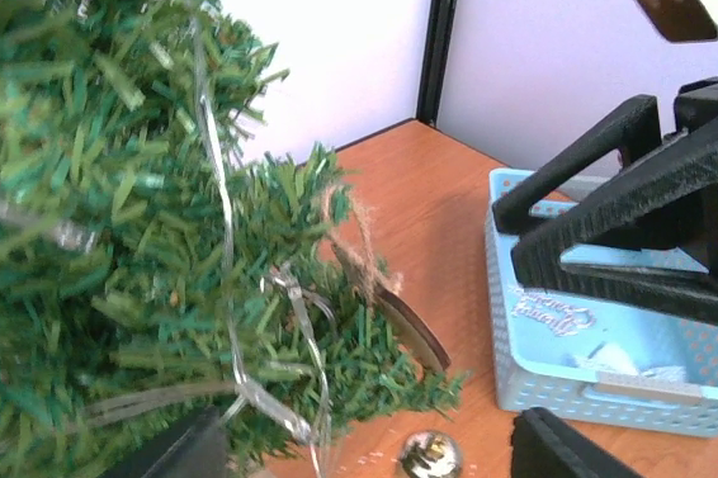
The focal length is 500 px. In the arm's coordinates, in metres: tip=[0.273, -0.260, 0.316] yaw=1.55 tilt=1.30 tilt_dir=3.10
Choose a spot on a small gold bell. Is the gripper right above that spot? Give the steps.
Small gold bell: at (430, 463)
Going straight down, the gripper lands: below the image
Error right in the image ≈ 0.042 m
Error up in the image ≈ 0.080 m
Image right, in the arm's axes = (cos(yaw), sin(yaw)) = (cos(1.55), sin(1.55)) = (0.021, 1.000)
Image up, in the arm's axes = (-sin(yaw), cos(yaw)) = (-1.000, 0.021)
Move = error right × image right + error up × image up = 0.042 × (0.021, 1.000) + 0.080 × (-1.000, 0.021) = (-0.079, 0.044) m
New position = tip + move = (0.273, -0.260) + (-0.079, 0.044) = (0.194, -0.216) m
Distance to move = √((-0.079)² + 0.044²) = 0.090 m
Lined up (within 0.02 m)? 0.090 ≥ 0.02, so no
